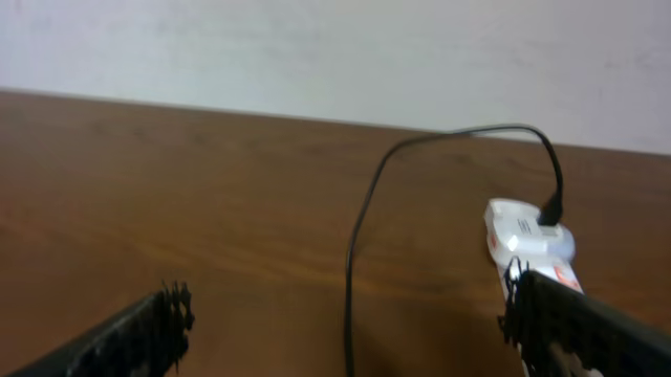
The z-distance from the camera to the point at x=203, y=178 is 46.9 centimeters.
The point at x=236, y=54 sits 58.3 centimeters from the camera.
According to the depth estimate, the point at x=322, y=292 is 32.6 centimeters from the camera.
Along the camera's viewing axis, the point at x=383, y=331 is 29.5 centimeters out.
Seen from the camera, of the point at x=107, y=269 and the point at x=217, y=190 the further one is the point at x=217, y=190.
